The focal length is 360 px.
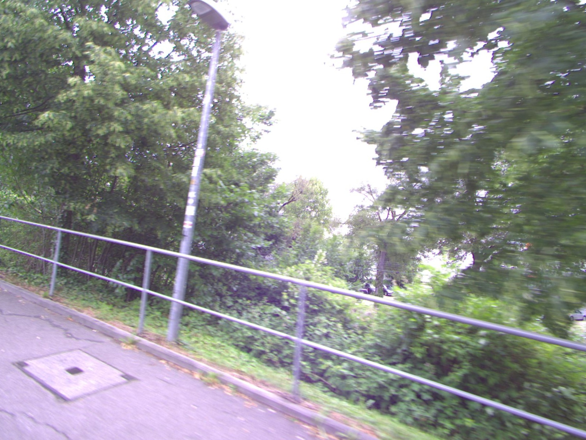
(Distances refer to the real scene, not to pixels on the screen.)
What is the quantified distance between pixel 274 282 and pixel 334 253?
5.45 metres

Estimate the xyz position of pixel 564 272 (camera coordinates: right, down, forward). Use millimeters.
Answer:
(1637, 305, 2126)

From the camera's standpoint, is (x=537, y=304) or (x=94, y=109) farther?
(x=94, y=109)

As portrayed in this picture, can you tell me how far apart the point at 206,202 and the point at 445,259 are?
4151mm

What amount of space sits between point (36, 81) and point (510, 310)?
553cm

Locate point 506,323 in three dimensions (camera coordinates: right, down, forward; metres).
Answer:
(3.12, 1.45, 5.16)

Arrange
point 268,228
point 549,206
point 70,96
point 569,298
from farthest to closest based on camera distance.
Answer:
1. point 268,228
2. point 70,96
3. point 549,206
4. point 569,298

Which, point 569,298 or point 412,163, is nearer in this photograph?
point 569,298

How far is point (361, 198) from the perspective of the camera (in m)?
36.0

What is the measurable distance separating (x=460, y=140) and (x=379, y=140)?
94 centimetres

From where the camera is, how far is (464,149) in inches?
114

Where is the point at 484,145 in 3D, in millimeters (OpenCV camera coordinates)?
(1357, -505, 2530)

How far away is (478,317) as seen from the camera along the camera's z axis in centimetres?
542

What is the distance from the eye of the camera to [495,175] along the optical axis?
9.63 ft

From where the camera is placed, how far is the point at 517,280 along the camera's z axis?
7.85ft

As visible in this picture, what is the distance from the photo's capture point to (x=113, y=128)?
4354mm

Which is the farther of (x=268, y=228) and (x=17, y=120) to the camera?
(x=268, y=228)

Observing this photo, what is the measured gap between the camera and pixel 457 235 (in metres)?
3.11

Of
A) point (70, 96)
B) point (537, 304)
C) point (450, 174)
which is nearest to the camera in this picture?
point (450, 174)

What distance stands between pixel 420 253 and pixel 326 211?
4707 cm

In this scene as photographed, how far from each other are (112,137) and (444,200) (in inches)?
156

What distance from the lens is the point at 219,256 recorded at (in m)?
9.15

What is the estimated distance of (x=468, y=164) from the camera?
7.99 feet
